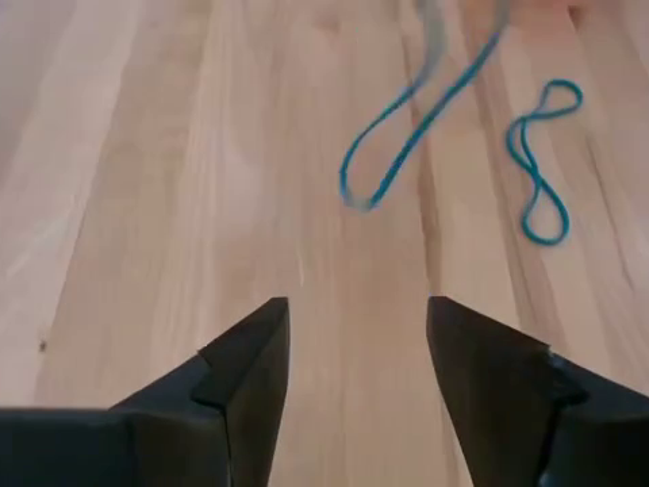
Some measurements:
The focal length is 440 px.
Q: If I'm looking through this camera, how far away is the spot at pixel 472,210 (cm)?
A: 25.9cm.
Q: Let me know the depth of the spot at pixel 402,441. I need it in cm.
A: 19.8cm.
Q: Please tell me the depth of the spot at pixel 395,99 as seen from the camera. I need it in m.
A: 0.292m.
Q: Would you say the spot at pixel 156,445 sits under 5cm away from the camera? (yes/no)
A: Yes.
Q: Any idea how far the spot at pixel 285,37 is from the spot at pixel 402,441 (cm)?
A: 26.7cm.
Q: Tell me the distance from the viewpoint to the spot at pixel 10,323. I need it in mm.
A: 202mm.
